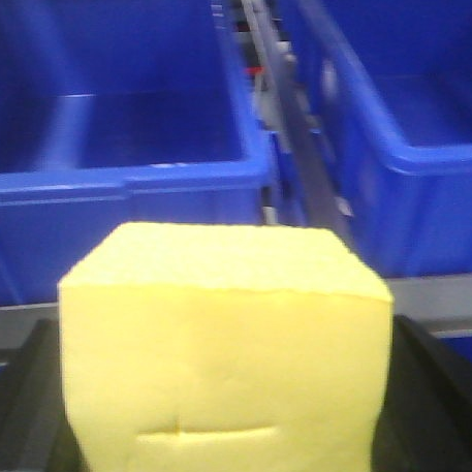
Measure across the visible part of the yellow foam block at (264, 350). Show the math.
True size: about 5.4 cm
Opposite edges: (60, 350), (389, 350)
Apparent size = 389 - 60 = 329 px
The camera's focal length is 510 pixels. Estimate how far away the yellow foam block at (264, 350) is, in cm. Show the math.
Distance from the camera = focal length * true size / apparent size = 510 * 5.4 / 329 = 8.4 cm
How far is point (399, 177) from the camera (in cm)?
42.3
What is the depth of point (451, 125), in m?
0.730
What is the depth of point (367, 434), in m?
0.090
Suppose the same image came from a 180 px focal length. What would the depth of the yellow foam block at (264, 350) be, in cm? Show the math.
Distance from the camera = focal length * true size / apparent size = 180 * 5.4 / 329 = 3.0 cm
